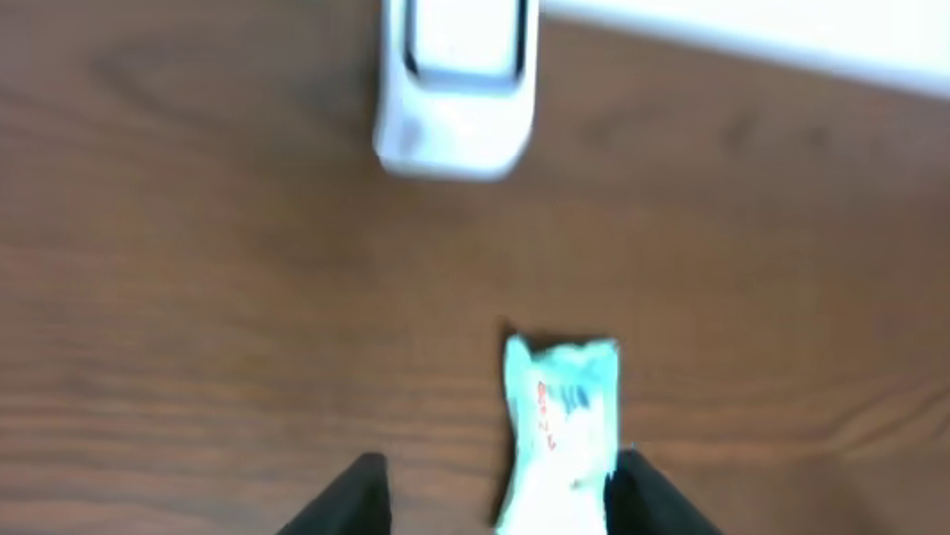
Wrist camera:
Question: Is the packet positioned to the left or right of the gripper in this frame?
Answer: right

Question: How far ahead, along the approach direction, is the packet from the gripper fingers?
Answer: 209 mm

